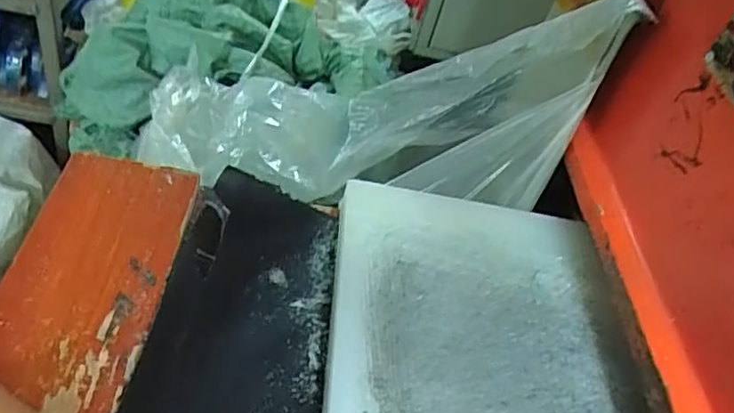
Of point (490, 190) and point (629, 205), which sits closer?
point (629, 205)

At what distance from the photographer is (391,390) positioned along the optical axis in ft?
1.426

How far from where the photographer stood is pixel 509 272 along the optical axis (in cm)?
53.4

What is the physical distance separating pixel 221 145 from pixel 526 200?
34.7cm

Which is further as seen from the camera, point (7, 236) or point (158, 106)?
point (7, 236)

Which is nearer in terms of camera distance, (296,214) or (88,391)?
(88,391)

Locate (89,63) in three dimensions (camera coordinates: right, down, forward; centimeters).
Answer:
(-43.7, -22.5, 96.4)

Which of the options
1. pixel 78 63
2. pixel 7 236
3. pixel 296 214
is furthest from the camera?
pixel 7 236

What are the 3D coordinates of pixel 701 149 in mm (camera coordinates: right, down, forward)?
(248, -42, 442)

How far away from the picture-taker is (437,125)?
633 millimetres

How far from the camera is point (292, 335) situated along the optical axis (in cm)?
49.0

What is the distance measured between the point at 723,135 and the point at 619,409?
219 mm

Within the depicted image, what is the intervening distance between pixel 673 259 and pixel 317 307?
284 mm

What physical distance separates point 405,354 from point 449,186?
0.637 feet

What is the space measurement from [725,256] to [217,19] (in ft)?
2.520

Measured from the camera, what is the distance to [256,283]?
0.510 meters

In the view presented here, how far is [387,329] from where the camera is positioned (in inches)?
18.41

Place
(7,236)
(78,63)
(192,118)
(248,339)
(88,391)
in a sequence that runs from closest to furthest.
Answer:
(88,391)
(248,339)
(192,118)
(78,63)
(7,236)

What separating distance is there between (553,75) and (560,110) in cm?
3.5

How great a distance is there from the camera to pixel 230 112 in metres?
0.777

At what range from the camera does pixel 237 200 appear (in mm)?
518

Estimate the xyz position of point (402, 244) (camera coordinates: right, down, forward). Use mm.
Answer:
(31, 33, 532)

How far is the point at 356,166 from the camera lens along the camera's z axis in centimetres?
70.8
